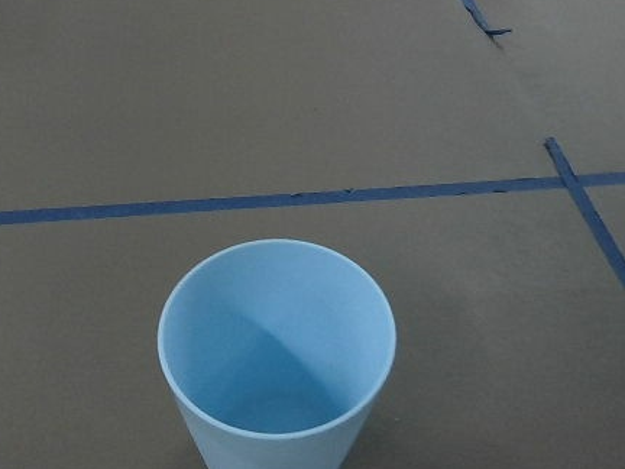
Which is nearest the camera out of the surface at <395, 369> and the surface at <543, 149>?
surface at <395, 369>
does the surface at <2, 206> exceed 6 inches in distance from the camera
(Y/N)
Y
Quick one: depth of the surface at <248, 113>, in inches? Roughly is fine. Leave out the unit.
16
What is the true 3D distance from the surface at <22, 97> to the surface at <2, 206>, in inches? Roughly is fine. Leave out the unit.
3
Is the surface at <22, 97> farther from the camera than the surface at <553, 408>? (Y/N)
Y
